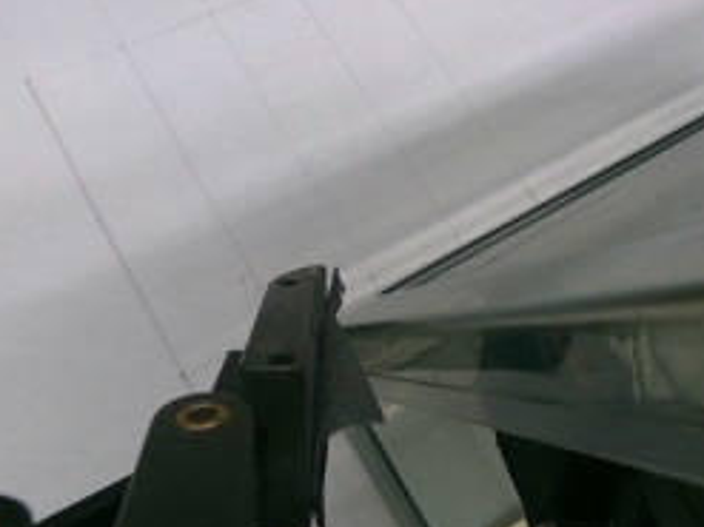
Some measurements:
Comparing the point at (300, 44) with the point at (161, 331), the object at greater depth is the point at (300, 44).
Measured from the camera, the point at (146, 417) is 16 centimeters away.
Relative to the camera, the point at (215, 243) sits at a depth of 18 centimeters.
